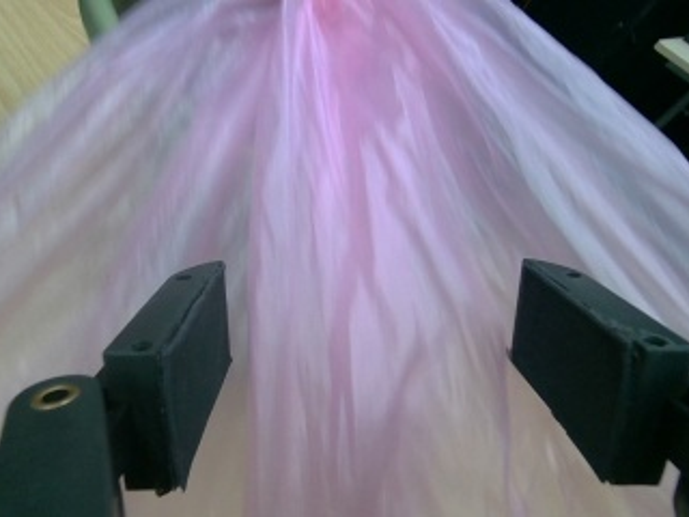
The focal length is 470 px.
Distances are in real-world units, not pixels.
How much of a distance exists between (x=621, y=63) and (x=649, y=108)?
30.5 centimetres

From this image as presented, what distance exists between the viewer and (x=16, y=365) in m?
0.249

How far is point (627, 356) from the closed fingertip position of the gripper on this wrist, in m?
0.057

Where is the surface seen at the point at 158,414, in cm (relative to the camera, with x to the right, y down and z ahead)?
(-2.6, 2.2, 6.5)

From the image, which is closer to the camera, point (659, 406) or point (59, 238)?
point (659, 406)

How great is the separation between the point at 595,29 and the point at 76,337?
1685 mm

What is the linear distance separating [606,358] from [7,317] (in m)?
0.298

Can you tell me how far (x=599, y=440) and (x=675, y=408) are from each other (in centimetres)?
1.3

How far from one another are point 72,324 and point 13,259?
0.192 ft

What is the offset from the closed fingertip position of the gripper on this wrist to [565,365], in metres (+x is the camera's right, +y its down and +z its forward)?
(0.033, 0.012, -0.029)

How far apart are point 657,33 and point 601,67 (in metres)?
0.162

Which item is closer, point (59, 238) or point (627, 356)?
point (627, 356)

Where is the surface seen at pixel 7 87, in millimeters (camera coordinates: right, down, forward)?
(-277, -141, 374)

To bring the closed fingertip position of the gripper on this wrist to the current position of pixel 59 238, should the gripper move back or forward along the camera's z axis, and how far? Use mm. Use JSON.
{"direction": "forward", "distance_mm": 170}

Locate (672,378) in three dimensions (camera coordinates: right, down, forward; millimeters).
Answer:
(46, 17, 66)

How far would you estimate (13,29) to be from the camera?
0.422 meters

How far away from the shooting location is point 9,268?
0.273 m

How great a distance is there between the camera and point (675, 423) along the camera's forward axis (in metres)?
0.067

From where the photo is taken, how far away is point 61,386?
0.201 ft

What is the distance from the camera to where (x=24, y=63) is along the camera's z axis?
15.70 inches

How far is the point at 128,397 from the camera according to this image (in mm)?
64

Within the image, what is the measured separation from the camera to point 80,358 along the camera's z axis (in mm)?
255

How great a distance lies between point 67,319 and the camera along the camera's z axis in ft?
0.866
